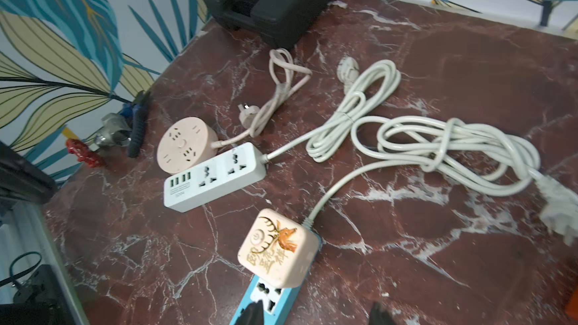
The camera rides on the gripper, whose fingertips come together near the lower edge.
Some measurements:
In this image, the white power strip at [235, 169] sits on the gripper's left.
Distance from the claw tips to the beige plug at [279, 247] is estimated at 12 centimetres.
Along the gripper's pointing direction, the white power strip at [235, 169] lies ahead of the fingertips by 24 centimetres.
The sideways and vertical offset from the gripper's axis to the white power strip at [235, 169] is 12 centimetres left and 4 centimetres down.
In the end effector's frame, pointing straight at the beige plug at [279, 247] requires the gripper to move down.
